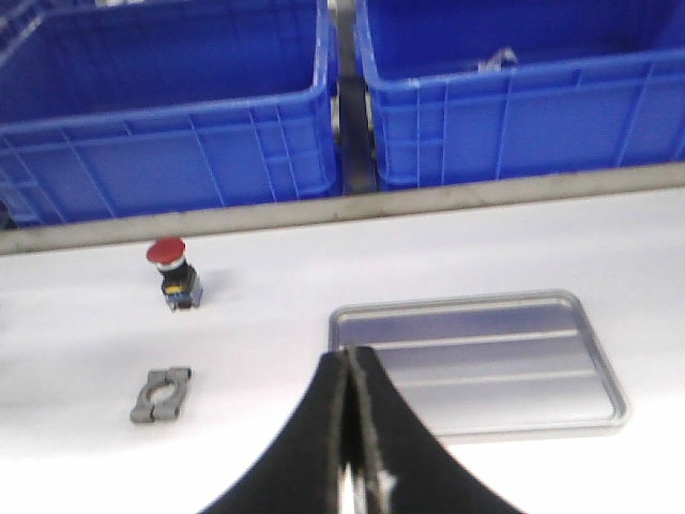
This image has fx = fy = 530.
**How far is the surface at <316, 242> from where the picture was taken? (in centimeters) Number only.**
62.1

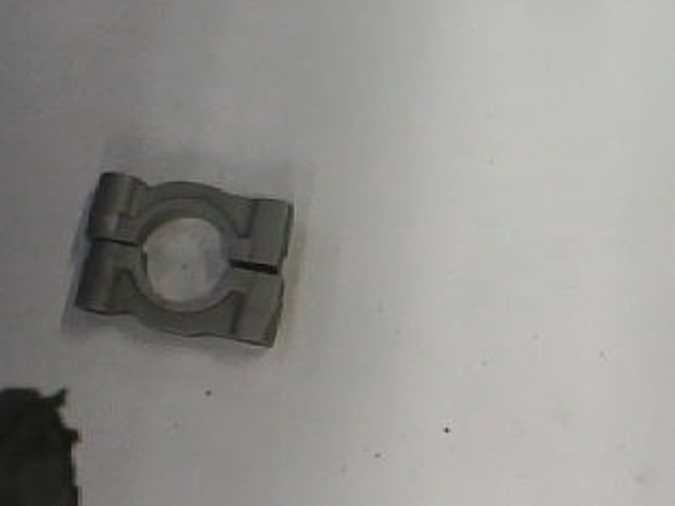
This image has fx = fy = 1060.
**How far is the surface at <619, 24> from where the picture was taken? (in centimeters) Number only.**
31.4

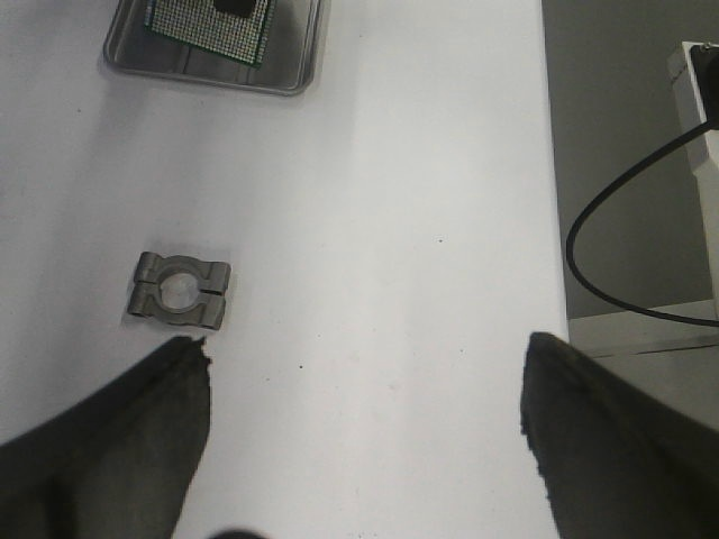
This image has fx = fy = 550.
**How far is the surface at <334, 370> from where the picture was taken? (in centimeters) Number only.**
32.3

